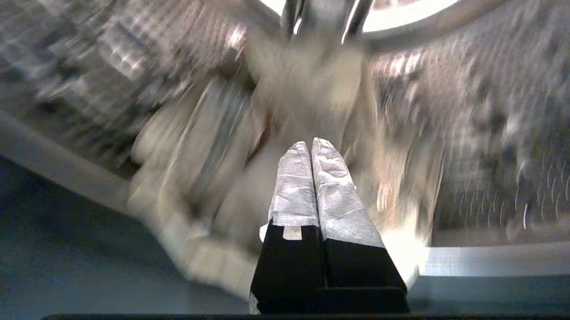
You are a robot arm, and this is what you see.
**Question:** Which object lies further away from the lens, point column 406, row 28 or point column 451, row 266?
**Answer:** point column 406, row 28

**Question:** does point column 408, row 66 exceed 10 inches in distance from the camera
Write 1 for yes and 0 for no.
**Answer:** 1

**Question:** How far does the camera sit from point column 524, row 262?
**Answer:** ~8.3 inches

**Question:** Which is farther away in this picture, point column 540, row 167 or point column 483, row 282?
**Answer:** point column 540, row 167

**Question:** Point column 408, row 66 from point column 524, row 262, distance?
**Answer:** ~13.3 inches

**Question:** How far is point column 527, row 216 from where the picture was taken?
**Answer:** ~9.1 inches

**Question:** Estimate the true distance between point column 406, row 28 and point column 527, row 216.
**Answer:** ~14.7 inches

